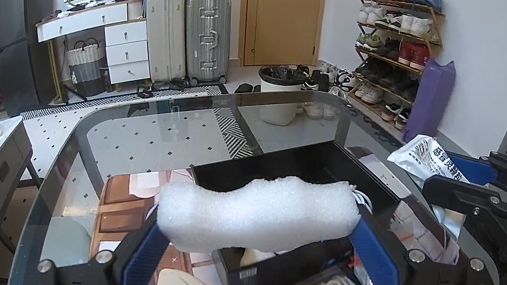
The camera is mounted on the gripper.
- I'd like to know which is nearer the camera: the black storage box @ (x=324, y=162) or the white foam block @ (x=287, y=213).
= white foam block
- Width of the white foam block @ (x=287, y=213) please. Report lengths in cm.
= 3
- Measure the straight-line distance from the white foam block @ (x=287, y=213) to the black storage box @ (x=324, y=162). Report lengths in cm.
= 20
